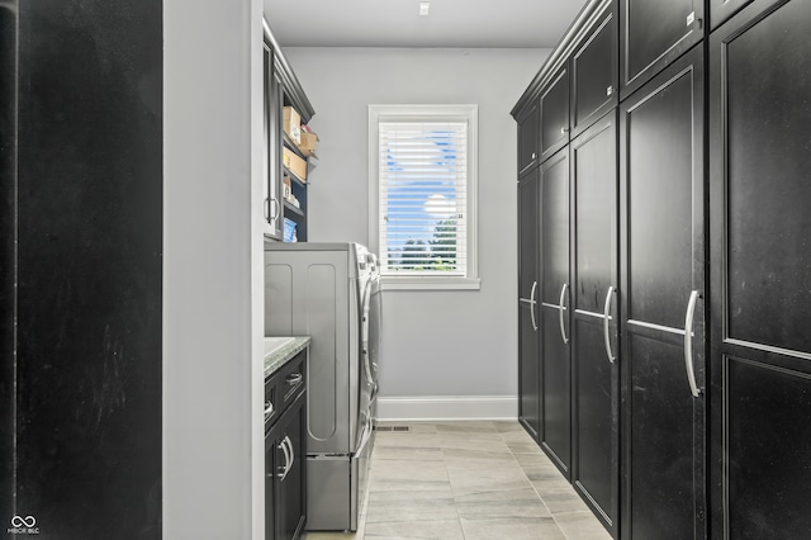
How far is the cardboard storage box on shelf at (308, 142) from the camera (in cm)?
381.1
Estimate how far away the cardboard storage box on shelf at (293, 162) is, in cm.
358.8
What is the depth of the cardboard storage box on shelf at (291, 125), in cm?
337.5
